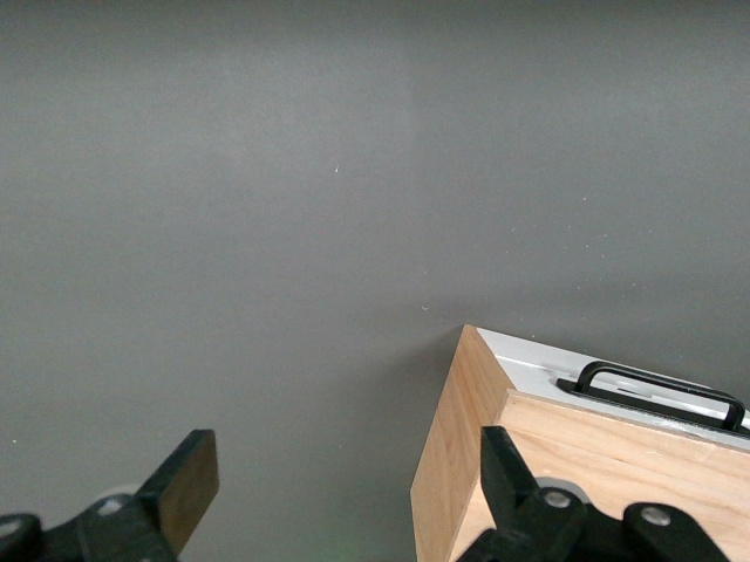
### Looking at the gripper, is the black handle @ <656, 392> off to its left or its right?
right

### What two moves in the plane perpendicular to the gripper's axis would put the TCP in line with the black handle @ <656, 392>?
0.287 m right, 0.069 m down

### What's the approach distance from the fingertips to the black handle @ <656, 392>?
0.281 m

